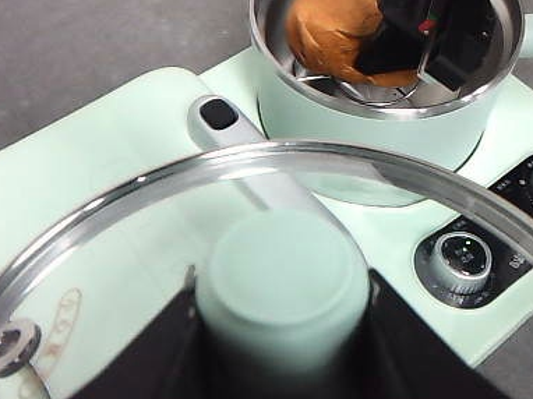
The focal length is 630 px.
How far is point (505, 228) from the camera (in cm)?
17.5
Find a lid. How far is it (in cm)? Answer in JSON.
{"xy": [131, 243], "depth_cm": 34.4}
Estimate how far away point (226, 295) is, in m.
0.105
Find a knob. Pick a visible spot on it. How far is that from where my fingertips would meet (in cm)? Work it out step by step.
Where the fingertips would meet: pixel (288, 295), depth ≈ 12.3 cm
Knob: pixel (461, 254), depth ≈ 34.7 cm
Ahead = object depth − fingertip depth = 34.7 − 12.3 = 22.4 cm
Right of the fingertips ≈ 9.6 cm
Down from the fingertips ≈ 3.2 cm
Total distance = √(ahead² + right² + down²) = √(22.4² + 9.6² + 3.2²) = 24.6 cm
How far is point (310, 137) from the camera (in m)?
0.361
